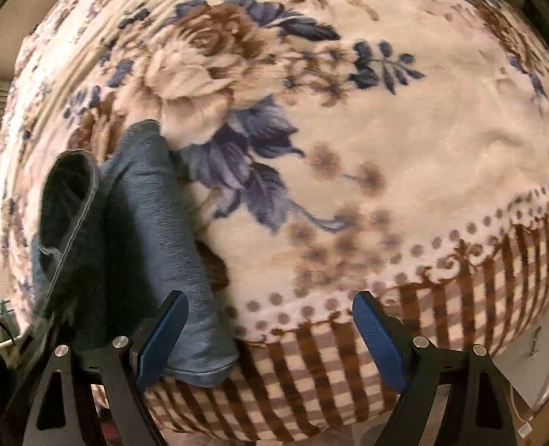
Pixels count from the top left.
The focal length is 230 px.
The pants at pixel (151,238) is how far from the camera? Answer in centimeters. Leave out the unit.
15.6
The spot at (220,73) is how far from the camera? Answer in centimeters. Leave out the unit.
18.0
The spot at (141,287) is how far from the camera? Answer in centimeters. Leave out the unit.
16.4
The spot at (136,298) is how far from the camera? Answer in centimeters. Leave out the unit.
16.7
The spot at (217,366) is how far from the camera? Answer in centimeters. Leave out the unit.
15.3
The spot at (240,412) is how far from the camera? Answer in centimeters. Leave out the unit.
18.7
